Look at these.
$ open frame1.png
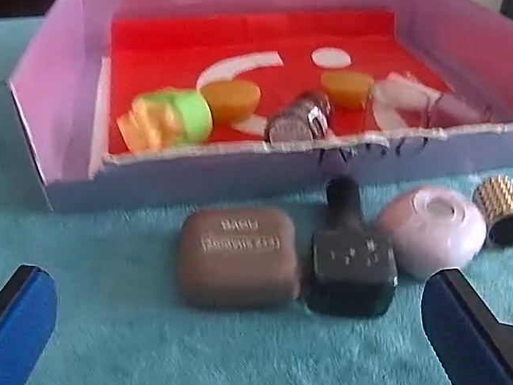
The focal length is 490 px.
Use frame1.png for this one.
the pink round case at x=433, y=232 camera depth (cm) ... 18.8
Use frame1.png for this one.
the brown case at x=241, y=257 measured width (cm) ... 4.6
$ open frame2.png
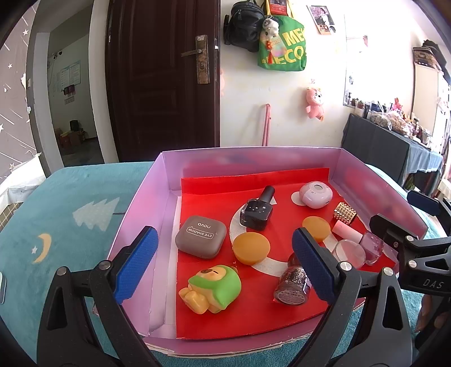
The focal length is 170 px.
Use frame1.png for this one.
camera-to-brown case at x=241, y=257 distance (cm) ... 18.2
